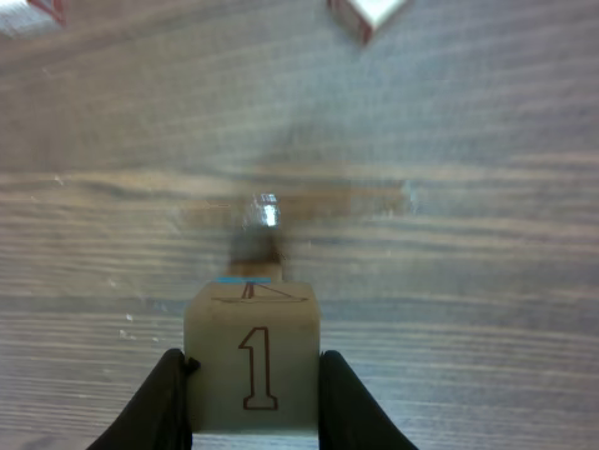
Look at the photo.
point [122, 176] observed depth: 0.215 m.
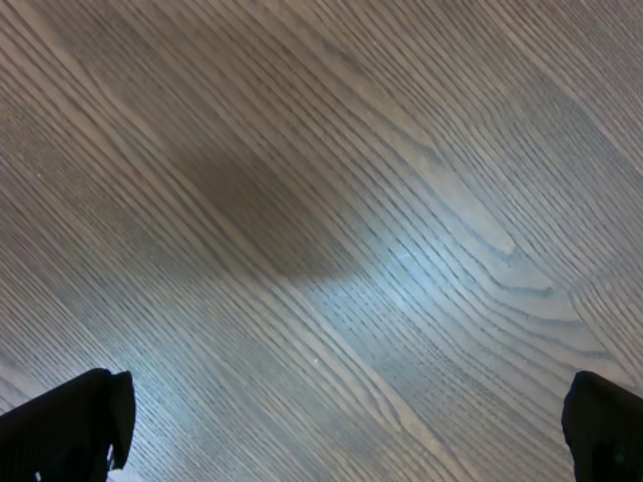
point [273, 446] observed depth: 0.286 m.
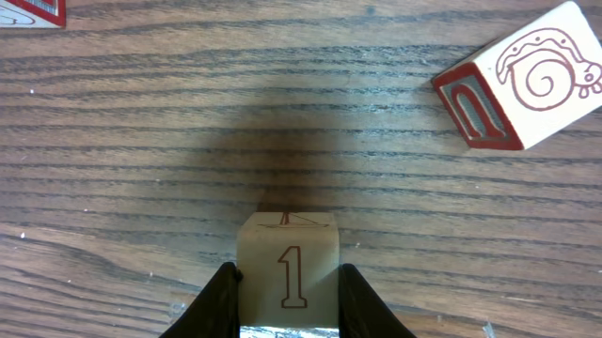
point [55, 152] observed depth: 0.120 m.
